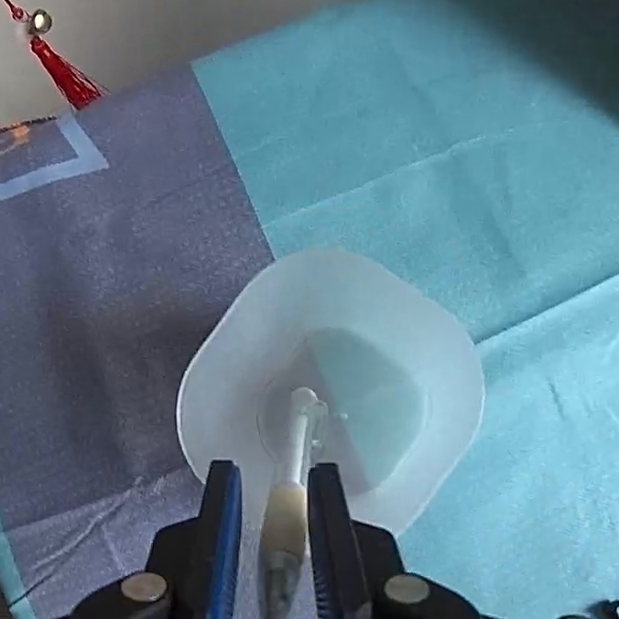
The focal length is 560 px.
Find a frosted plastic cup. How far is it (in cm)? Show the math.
Location: (328, 321)
Edge pixels: (220, 321), (443, 480)
Size in pixels = sqrt((443 - 220)**2 + (480 - 321)**2) = 274 px
True size ~ 6.8 cm
Depth = focal length * true size / size in pixels = 560 * 6.8 / 274 = 13.9 cm
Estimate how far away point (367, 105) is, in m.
0.248
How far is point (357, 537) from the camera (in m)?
0.095
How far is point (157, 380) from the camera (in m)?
0.238
